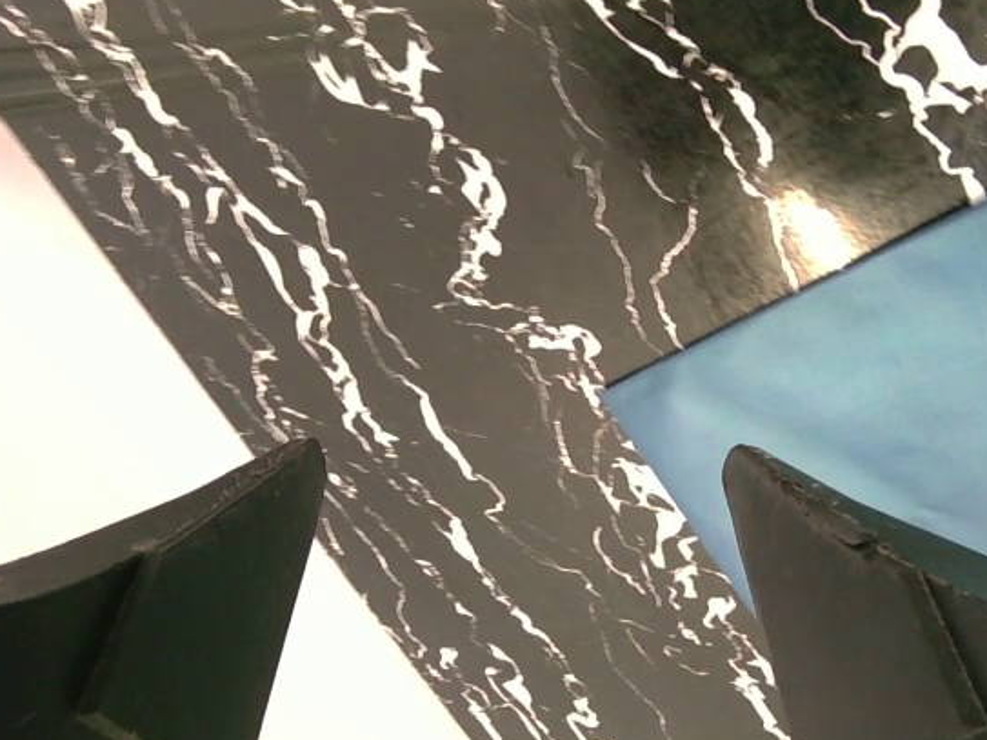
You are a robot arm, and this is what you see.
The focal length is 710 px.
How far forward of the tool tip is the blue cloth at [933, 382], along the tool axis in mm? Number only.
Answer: 65
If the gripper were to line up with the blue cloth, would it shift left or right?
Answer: right
